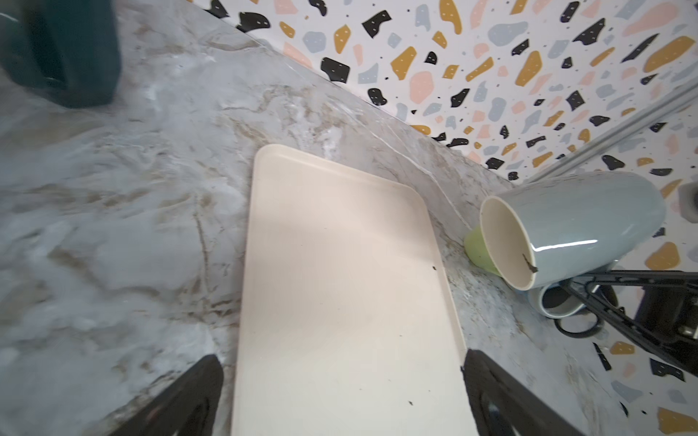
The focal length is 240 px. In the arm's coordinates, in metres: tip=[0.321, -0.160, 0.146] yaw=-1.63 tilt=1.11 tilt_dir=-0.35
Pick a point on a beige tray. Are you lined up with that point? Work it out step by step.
Beige tray: pixel (352, 350)
Going straight down, the gripper lands at: (260, 379)
Gap right in the image ≈ 0.086 m
Gap up in the image ≈ 0.024 m
Image right, in the arm's axes = (cos(yaw), sin(yaw)) = (cos(-1.63), sin(-1.63)) = (-0.059, -0.998)
Image up, in the arm's axes = (-sin(yaw), cos(yaw)) = (0.998, -0.059)
Move = gap right · image right + gap up · image up = 0.086 · (-0.059, -0.998) + 0.024 · (0.998, -0.059) = (0.019, -0.087) m
Goal = tip + move = (0.321, -0.160) + (0.019, -0.087) = (0.340, -0.247) m
Length of the move = √(0.019² + (-0.087)²) = 0.089 m
Lined up (within 0.02 m)? 0.089 ≥ 0.02, so no
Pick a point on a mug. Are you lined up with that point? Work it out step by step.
Mug: pixel (558, 226)
Going straight down, the gripper lands at: (260, 379)
Gap right in the image ≈ 0.163 m
Gap up in the image ≈ 0.090 m
Image right, in the arm's axes = (cos(yaw), sin(yaw)) = (cos(-1.63), sin(-1.63)) = (-0.059, -0.998)
Image up, in the arm's axes = (-sin(yaw), cos(yaw)) = (0.998, -0.059)
Move = gap right · image right + gap up · image up = 0.163 · (-0.059, -0.998) + 0.090 · (0.998, -0.059) = (0.080, -0.168) m
Goal = tip + move = (0.321, -0.160) + (0.080, -0.168) = (0.401, -0.328) m
Length of the move = √(0.080² + (-0.168)²) = 0.186 m
Lined up (within 0.02 m)? 0.186 ≥ 0.02, so no
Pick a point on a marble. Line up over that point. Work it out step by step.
Marble: pixel (124, 180)
Going straight down, the gripper lands at: (260, 379)
Gap right in the image ≈ -0.137 m
Gap up in the image ≈ 0.134 m
Image right, in the arm's axes = (cos(yaw), sin(yaw)) = (cos(-1.63), sin(-1.63)) = (-0.059, -0.998)
Image up, in the arm's axes = (-sin(yaw), cos(yaw)) = (0.998, -0.059)
Move = gap right · image right + gap up · image up = -0.137 · (-0.059, -0.998) + 0.134 · (0.998, -0.059) = (0.142, 0.129) m
Goal = tip + move = (0.321, -0.160) + (0.142, 0.129) = (0.463, -0.031) m
Length of the move = √(0.142² + 0.129²) = 0.192 m
Lined up to begin with (within 0.02 m)? 0.192 ≥ 0.02, so no
